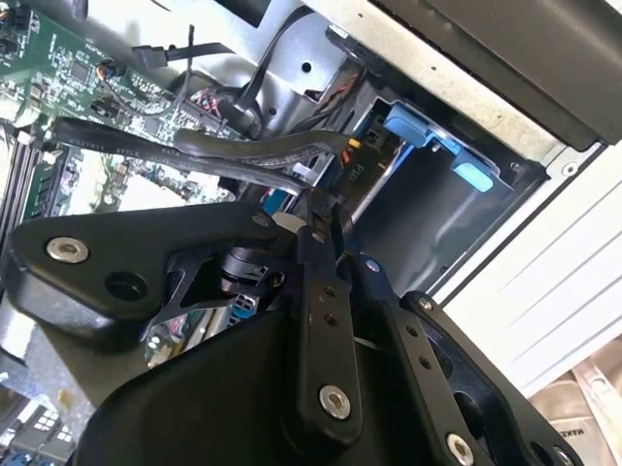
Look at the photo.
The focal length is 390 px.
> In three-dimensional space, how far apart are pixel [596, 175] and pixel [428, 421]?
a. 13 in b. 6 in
a
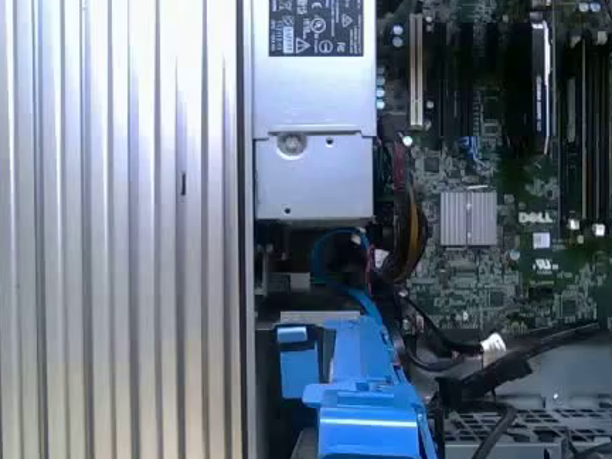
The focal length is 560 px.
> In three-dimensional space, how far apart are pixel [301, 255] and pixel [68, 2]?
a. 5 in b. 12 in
b
